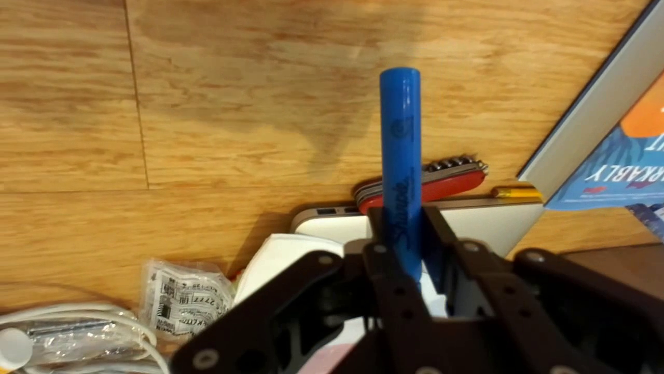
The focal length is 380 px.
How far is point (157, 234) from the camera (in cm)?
22.4
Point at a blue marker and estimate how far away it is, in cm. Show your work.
Pixel: (400, 78)
Edges: (382, 175), (420, 174)
Size in the image = √((420 − 382)² + (175 − 174)²) = 38 px
Actual size ≈ 1.6 cm
Distance = focal length × actual size / size in the image = 380 × 1.6 / 38 = 16.0 cm
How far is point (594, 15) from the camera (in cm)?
20.5
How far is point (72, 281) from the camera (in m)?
0.231
